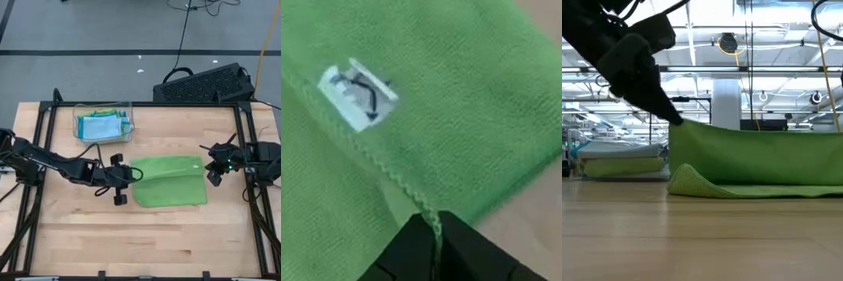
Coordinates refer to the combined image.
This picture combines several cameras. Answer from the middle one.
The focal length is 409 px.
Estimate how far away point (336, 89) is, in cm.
19.3
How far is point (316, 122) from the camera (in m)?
0.19
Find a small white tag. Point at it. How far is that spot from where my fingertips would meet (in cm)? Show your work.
Where the fingertips would meet: pixel (430, 230), depth ≈ 10.9 cm
Small white tag: pixel (358, 94), depth ≈ 19.0 cm
Forward = object depth - fingertip depth = 19.0 - 10.9 = 8.1 cm
Right of the fingertips ≈ -2.6 cm
Down from the fingertips ≈ -4.9 cm
Distance = √(forward² + right² + down²) = √(8.1² + (-2.6)² + (-4.9)²) = 9.8 cm
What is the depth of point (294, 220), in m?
0.19
